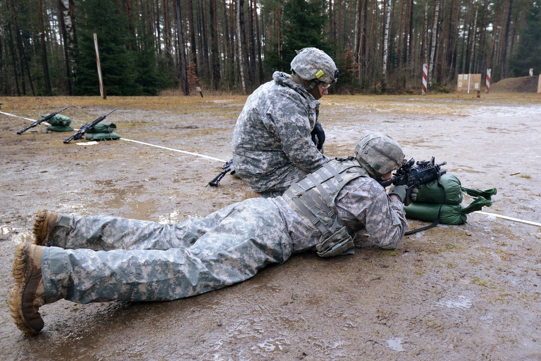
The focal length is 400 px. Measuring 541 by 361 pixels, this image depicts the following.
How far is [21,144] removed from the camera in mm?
9148

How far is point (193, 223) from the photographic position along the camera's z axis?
2.97 metres

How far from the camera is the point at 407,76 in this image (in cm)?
3147

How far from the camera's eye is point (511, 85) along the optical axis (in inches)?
1268

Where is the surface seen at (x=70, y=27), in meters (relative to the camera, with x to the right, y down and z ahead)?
(-12.02, -9.18, 24.16)

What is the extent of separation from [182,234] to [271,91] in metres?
1.47

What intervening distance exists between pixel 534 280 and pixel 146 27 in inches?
1542

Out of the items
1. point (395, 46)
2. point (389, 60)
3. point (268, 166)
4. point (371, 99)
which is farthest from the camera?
point (395, 46)

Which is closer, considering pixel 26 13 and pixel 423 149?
pixel 423 149

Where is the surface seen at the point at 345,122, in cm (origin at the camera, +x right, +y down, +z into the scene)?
(227, -176, 1210)

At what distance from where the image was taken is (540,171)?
5770 mm

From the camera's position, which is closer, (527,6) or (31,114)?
(31,114)

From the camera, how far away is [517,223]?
3918 mm

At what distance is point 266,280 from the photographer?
112 inches

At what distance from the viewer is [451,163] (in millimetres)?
6375

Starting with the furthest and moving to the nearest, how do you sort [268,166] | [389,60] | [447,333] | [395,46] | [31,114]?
[395,46] → [389,60] → [31,114] → [268,166] → [447,333]

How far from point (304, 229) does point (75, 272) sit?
1512 millimetres

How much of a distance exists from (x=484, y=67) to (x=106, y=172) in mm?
56449

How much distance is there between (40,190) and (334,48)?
25687mm

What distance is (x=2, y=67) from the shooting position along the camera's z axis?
30.1 metres

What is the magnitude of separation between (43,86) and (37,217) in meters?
34.4

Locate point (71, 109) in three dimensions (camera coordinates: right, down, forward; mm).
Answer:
(-7675, -2728, 15461)

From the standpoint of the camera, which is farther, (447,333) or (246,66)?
(246,66)
